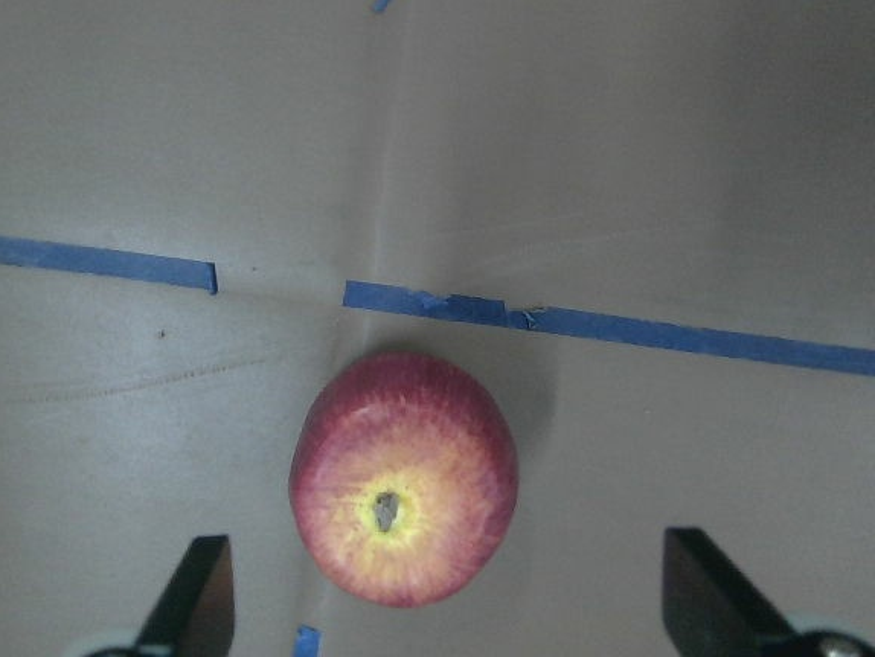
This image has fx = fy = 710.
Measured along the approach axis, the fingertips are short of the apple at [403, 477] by 4.4 cm.
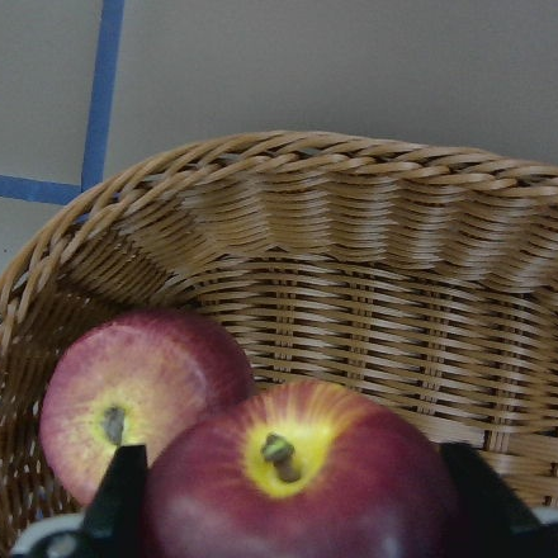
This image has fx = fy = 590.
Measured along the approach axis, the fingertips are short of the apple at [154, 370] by 3.5 cm.
